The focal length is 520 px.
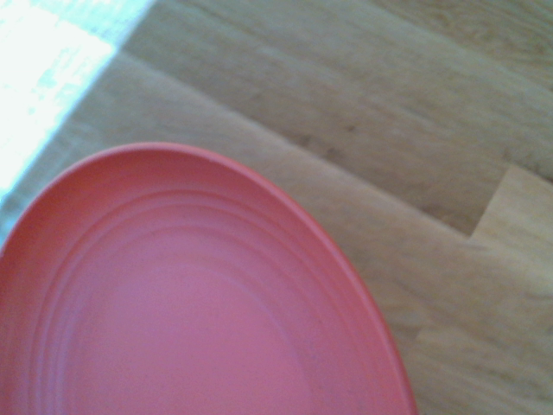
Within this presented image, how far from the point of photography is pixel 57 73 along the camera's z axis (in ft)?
1.031

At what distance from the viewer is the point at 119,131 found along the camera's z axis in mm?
303

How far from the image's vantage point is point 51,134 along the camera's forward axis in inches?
12.06

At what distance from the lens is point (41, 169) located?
302 millimetres

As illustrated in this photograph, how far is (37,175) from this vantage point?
0.302m

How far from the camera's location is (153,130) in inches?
11.85

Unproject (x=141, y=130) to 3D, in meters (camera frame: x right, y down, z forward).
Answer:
(-0.078, -0.042, 0.302)

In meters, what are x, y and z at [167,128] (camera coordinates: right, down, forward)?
(-0.063, -0.043, 0.301)

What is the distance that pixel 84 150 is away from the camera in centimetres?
30.2

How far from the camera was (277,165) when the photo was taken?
0.953 ft

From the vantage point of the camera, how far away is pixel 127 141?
0.301m
